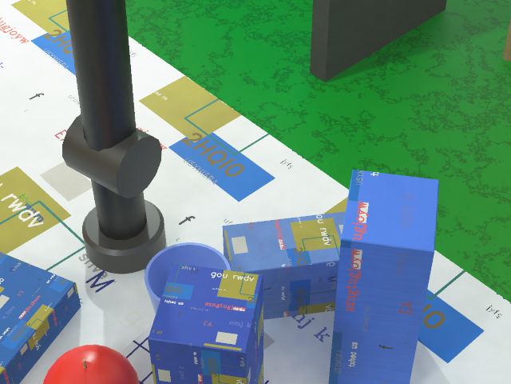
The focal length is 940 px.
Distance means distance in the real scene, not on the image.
distance from the point at <397, 176> to the point at <307, 88> is roughly 147.3 cm
distance from the point at <322, 7> to the box located at <290, 261> is roughly 133.4 cm
distance from the point at <392, 214> to the point at <477, 158> is roughly 136.4 cm
distance from the point at <30, 114> to the point at <263, 207> is roughly 32.3 cm
From the lens, the box located at <290, 261> is about 86.4 cm away.
The distance from the camera to the point at <477, 158> exceeds that to the point at <263, 207> by 102.5 cm.
